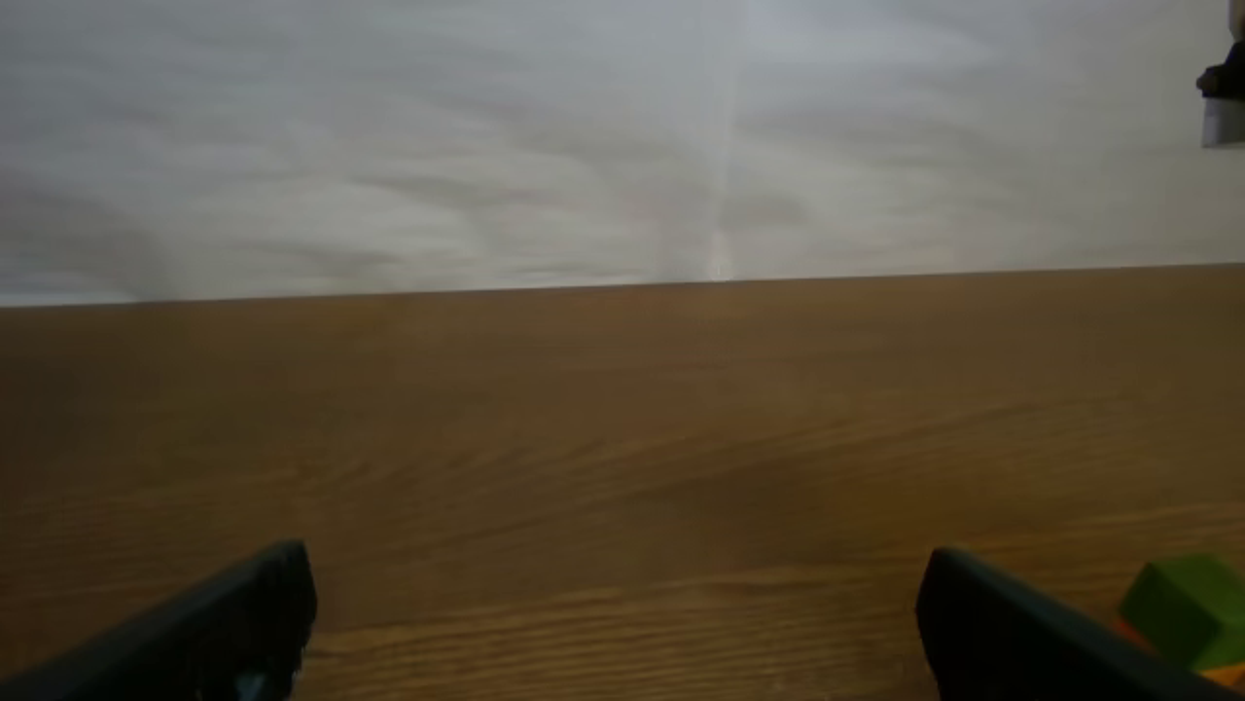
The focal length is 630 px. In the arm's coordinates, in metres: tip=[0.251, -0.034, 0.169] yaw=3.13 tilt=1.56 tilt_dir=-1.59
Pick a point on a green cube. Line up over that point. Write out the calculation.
Green cube: at (1181, 606)
Where the gripper would land: below the picture
Gap right in the picture ≈ 0.194 m
Gap up in the picture ≈ 0.091 m
Picture right, in the arm's axes = (cos(yaw), sin(yaw)) = (cos(3.13), sin(3.13)) = (-1.000, 0.012)
Picture up, in the arm's axes = (-sin(yaw), cos(yaw)) = (-0.012, -1.000)
Move = gap right × picture right + gap up × picture up = 0.194 × (-1.000, 0.012) + 0.091 × (-0.012, -1.000) = (-0.195, -0.089) m
Goal = tip + move = (0.251, -0.034) + (-0.195, -0.089) = (0.056, -0.123) m
Length of the move = √((-0.195)² + (-0.089)²) = 0.214 m
Lined up before moving (within 0.02 m)? 0.214 ≥ 0.02, so no
